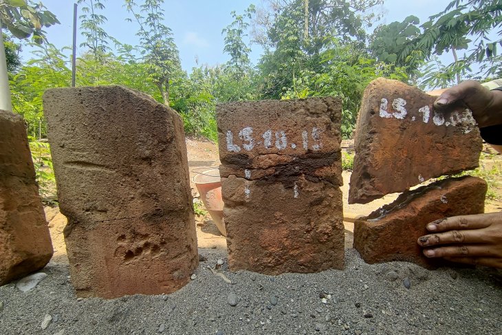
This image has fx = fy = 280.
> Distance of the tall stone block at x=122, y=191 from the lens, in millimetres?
341 millimetres
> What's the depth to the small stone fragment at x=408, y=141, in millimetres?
378 millimetres
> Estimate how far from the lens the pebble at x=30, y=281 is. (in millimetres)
374 millimetres
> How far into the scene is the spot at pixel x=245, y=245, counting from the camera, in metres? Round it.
0.38 metres
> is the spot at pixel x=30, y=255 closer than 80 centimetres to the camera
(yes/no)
Yes
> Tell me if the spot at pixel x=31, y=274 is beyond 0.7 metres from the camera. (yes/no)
No
